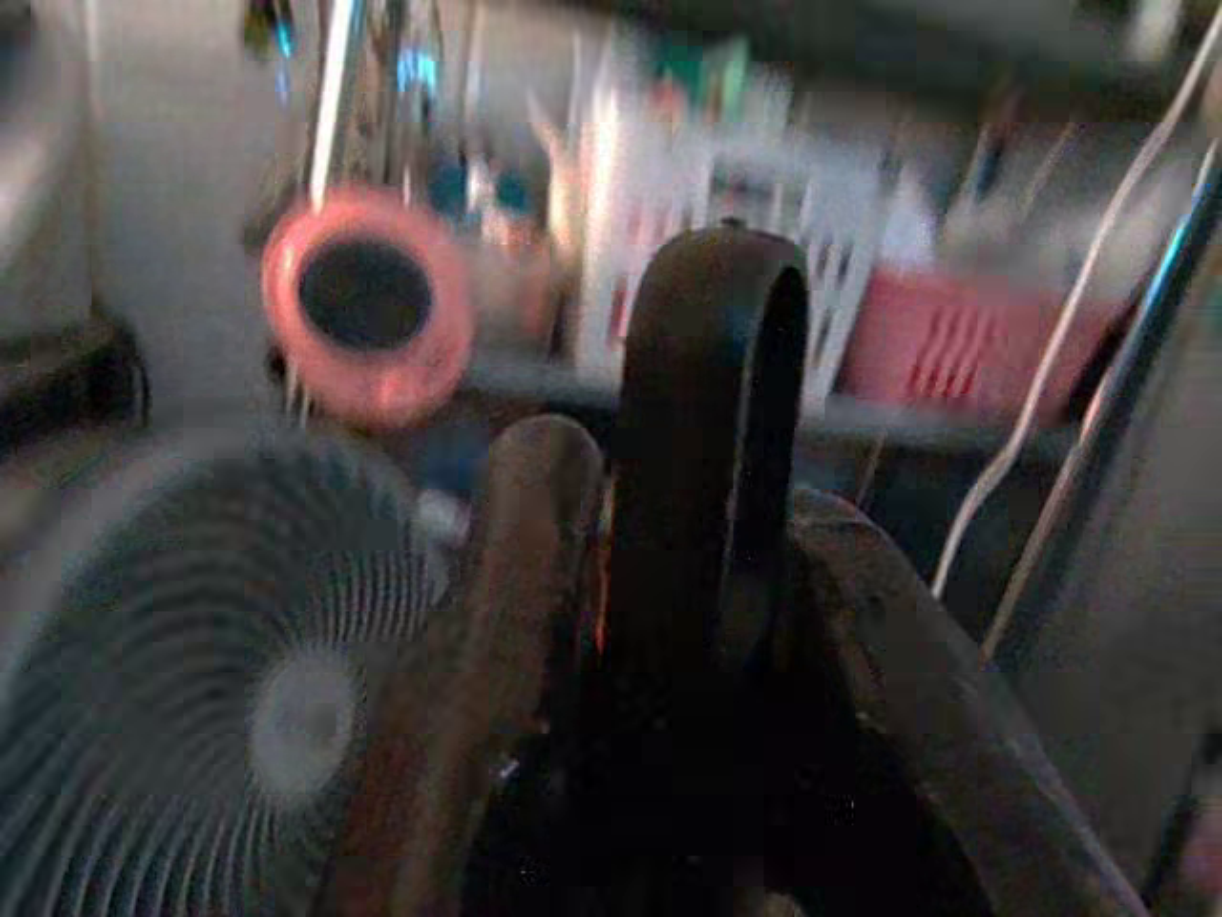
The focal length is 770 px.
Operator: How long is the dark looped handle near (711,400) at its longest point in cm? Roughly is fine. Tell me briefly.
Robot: Tip to tip, the dark looped handle near (711,400) measures about 4 centimetres.
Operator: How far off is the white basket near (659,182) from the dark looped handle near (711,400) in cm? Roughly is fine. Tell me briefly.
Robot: The dark looped handle near (711,400) and the white basket near (659,182) are 50 centimetres apart.
